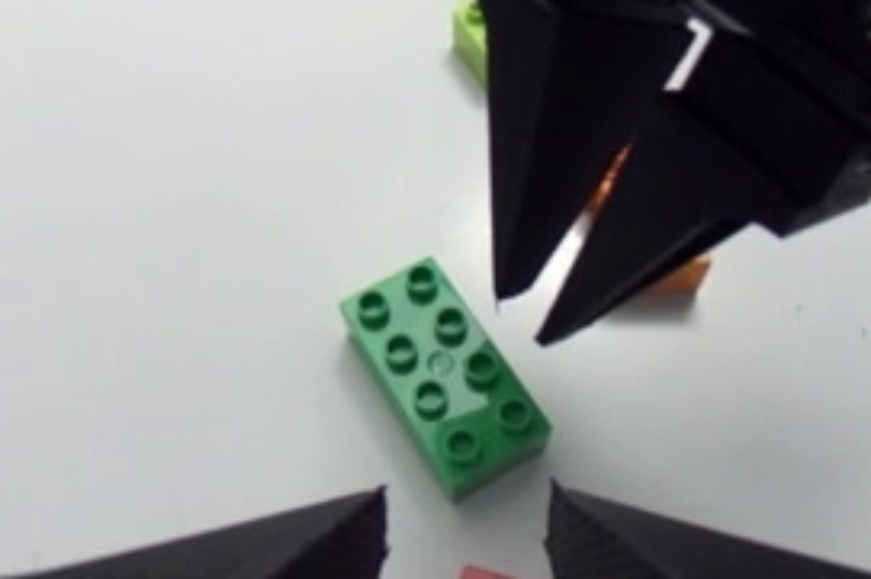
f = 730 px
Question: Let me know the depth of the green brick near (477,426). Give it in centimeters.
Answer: 19.0

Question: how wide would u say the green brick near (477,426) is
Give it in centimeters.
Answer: 3.1

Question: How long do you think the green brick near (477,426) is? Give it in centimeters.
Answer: 6.4

